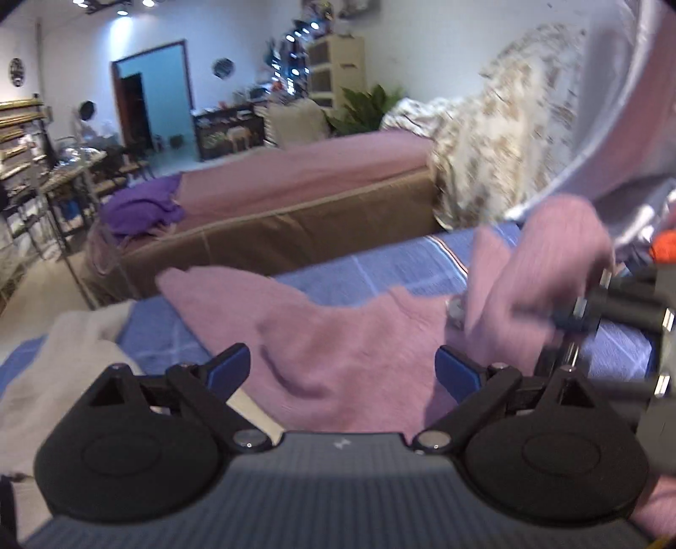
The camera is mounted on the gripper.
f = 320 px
What depth would a depth sensor at the camera report for the pink knitted cardigan seen at [338, 338]? In mm, please. 369 mm
Depth-wise, the spot at [349, 27] or the brown sofa seen at [275, 228]: which comes first? The brown sofa seen at [275, 228]
Which has the larger depth value, the purple cloth seen at [140, 207] or the spot at [88, 368]? The purple cloth seen at [140, 207]
Camera-to-blue checked cover seen at [372, 270] range? In mm, please. 530 mm
I want to know how far the spot at [178, 60] is from the camera. In mm, please. 3511 mm
Which is closest to the camera between the spot at [582, 151] and the spot at [396, 5]? The spot at [582, 151]
